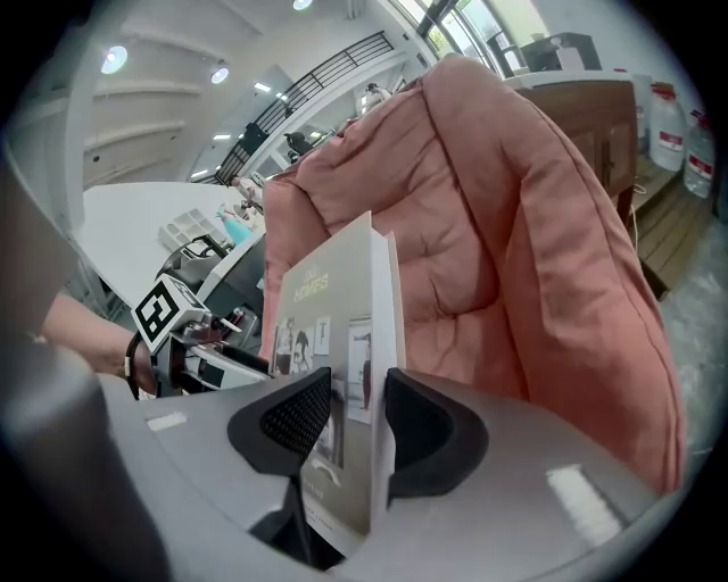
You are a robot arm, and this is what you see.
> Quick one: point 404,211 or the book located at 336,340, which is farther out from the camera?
point 404,211
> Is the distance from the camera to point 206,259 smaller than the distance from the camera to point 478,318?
no
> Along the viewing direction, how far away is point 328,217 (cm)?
44
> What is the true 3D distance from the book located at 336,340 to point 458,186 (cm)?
36
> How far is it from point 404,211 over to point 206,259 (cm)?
157
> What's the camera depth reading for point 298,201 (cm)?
43
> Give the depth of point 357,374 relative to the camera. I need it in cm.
10
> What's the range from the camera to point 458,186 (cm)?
29
